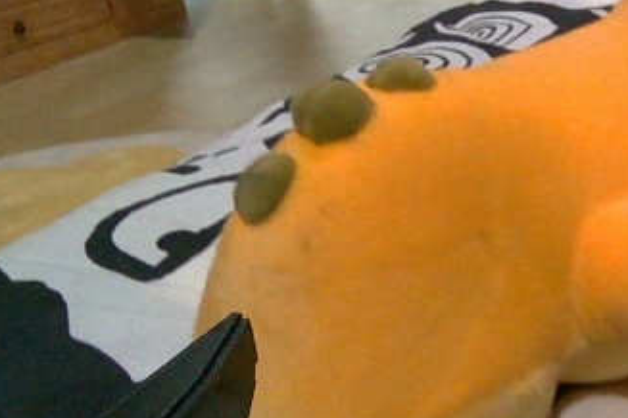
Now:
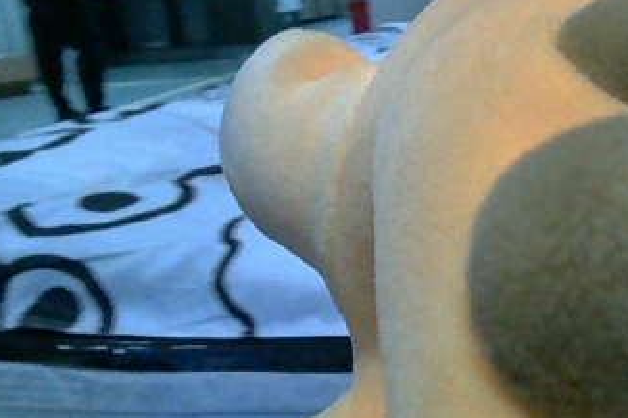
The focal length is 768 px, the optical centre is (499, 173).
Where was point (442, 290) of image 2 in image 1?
moved
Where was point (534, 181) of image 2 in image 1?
moved
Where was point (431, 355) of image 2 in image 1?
moved
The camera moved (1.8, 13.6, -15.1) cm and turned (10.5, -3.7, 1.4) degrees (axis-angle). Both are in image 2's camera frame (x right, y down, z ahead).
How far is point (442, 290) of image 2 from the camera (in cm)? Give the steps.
In image 1: it moved, so can't triangulate
Depth ≈ 6.9 cm
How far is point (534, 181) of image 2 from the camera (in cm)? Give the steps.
In image 1: it moved, so can't triangulate
Depth ≈ 6.6 cm
